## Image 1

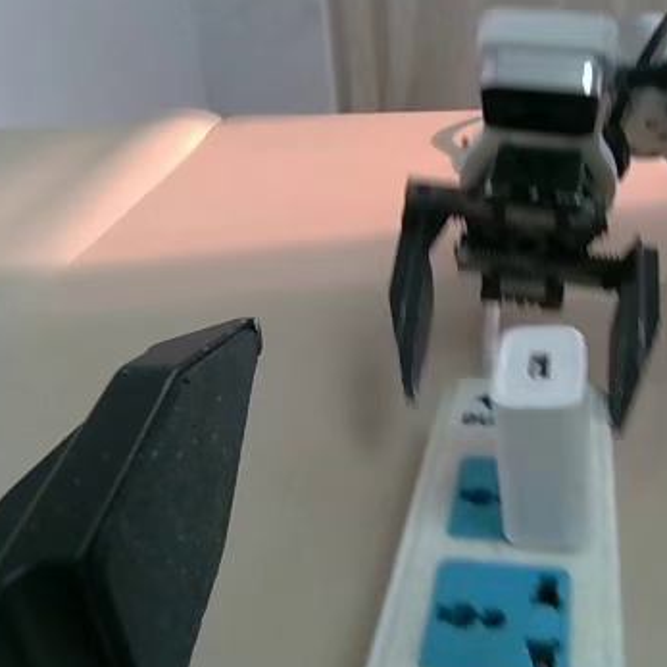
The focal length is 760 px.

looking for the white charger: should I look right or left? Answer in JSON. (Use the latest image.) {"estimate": "right"}
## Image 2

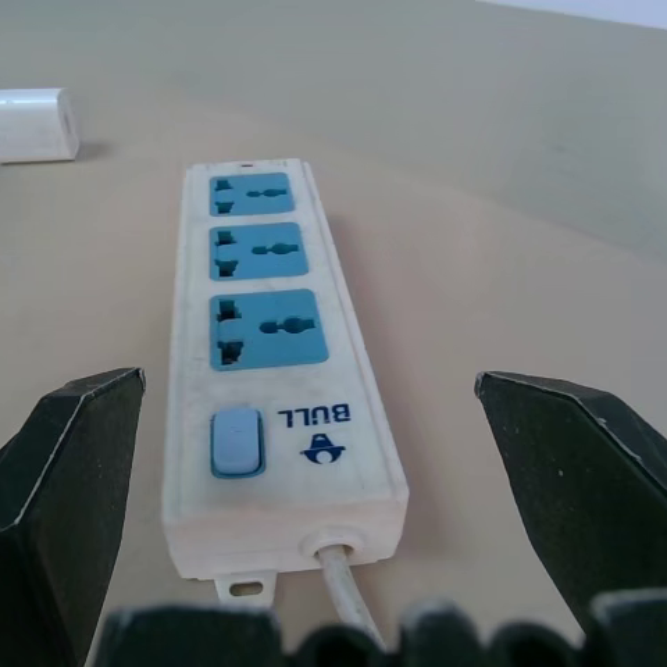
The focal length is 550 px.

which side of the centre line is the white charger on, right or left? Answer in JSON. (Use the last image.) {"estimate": "left"}
